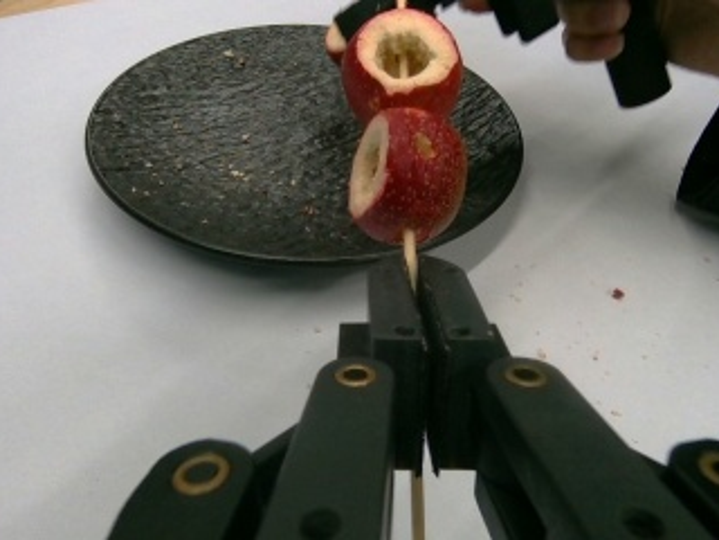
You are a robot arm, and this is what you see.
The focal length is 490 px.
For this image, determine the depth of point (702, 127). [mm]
308 mm.
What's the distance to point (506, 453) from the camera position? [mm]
64 mm.
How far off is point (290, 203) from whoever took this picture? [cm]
21.3 cm.
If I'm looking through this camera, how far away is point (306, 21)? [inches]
14.8 in.
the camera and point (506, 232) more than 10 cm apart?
Yes.
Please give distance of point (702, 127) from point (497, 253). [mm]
200 mm.
